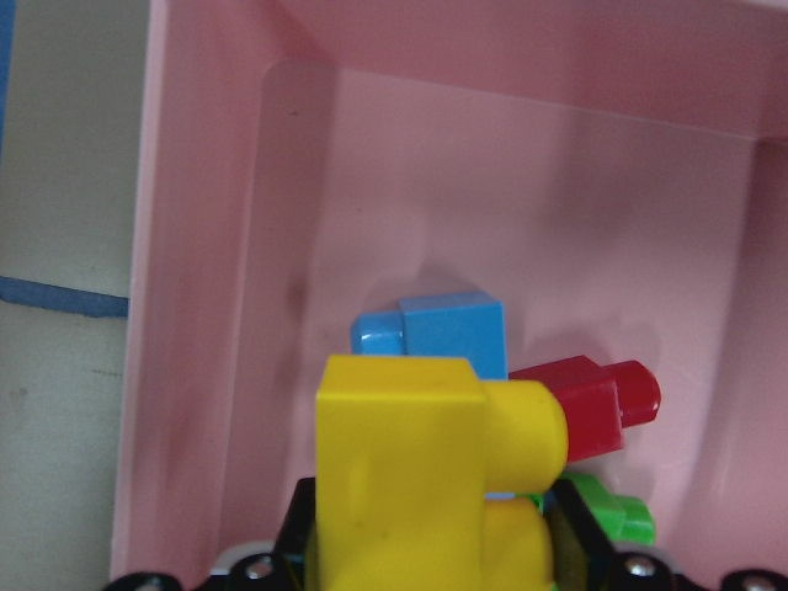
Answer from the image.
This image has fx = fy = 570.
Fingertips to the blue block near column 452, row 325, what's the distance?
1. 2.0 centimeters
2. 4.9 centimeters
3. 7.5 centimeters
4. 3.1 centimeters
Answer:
3
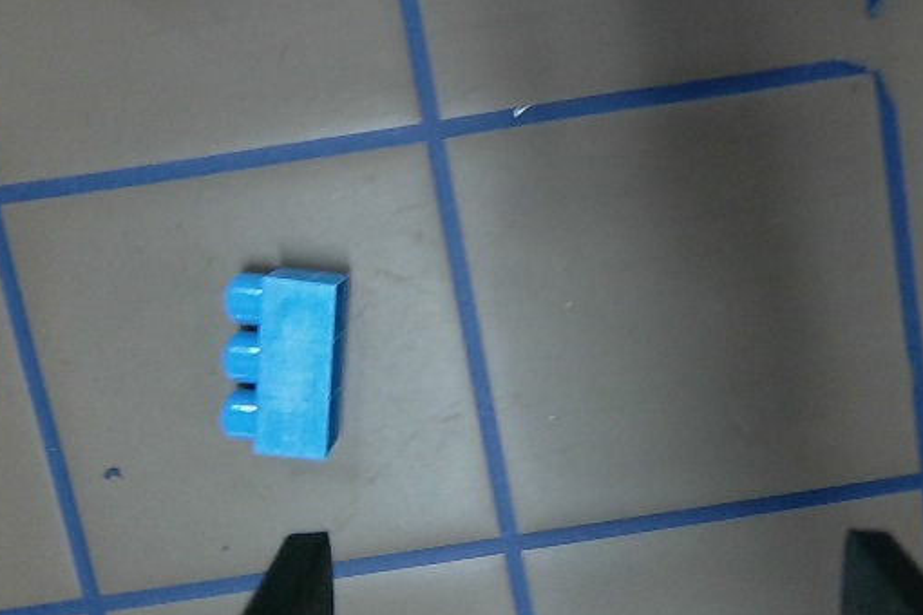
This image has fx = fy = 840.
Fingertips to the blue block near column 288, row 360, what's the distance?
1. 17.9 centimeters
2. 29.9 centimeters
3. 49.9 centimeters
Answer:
2
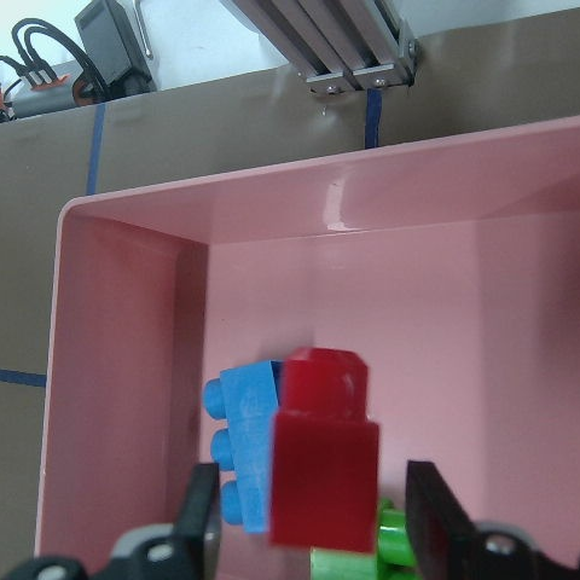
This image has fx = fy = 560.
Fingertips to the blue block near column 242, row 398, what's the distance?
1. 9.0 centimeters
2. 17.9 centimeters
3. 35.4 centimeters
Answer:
2
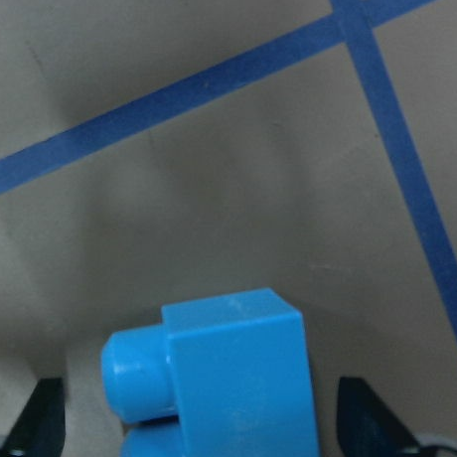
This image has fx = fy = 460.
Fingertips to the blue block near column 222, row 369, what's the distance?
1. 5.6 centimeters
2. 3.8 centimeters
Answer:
2
